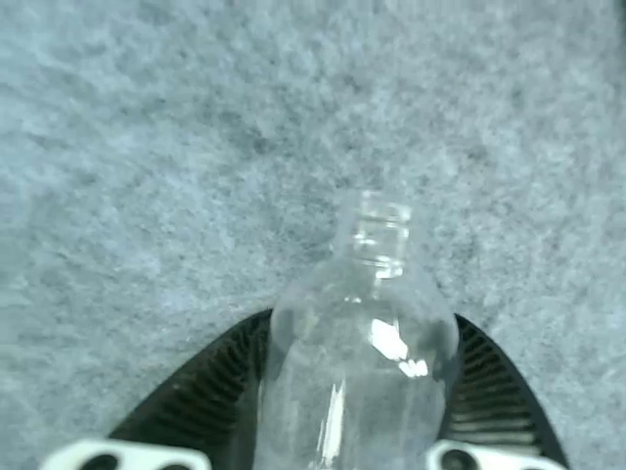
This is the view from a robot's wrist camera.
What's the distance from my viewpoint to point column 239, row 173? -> Approximately 11.0 centimetres.
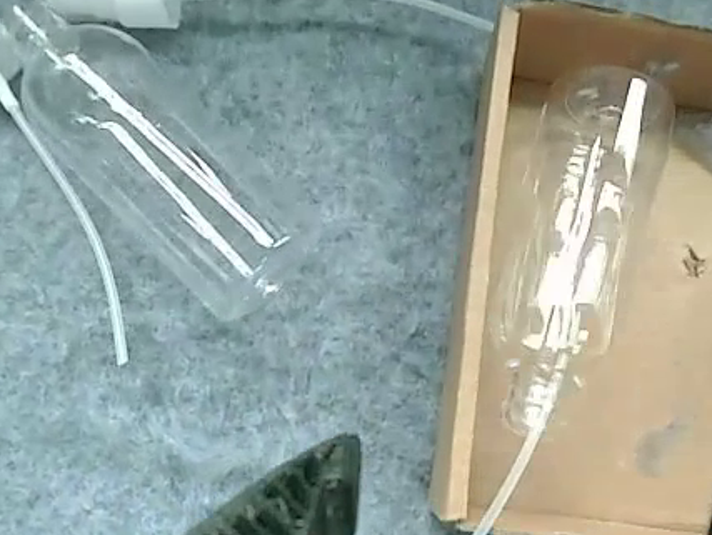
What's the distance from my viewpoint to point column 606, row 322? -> Approximately 25.1 centimetres.
